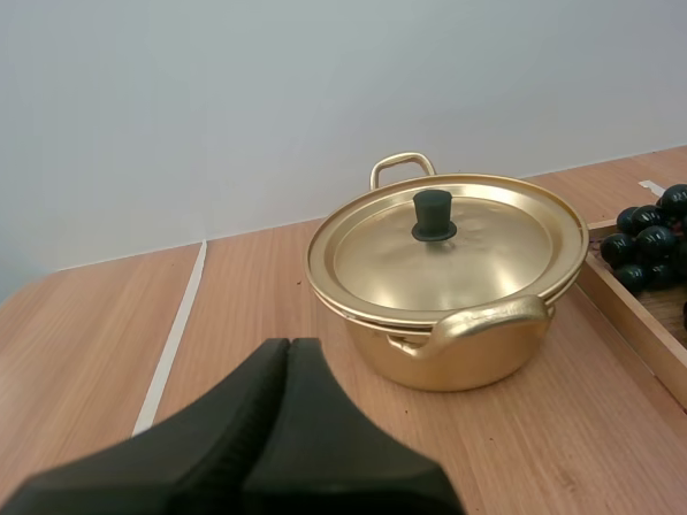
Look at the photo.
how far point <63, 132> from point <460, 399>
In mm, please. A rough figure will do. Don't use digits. four hundred thirty-one millimetres
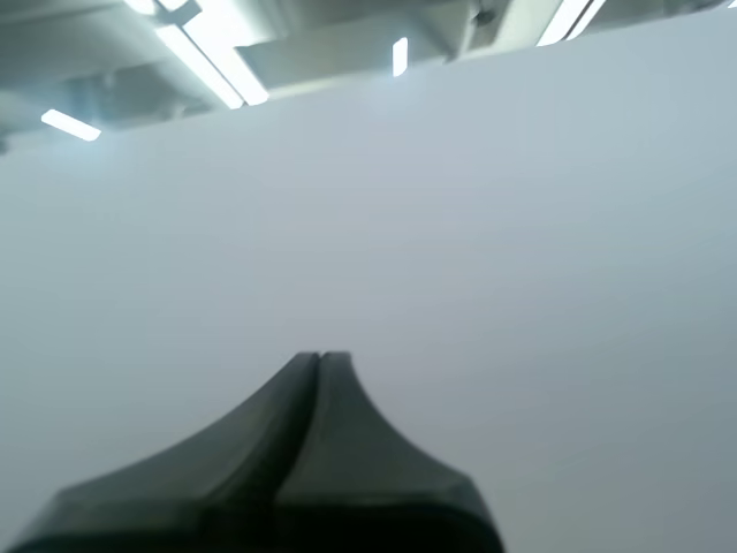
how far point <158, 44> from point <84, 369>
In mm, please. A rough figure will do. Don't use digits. two thousand forty-nine millimetres
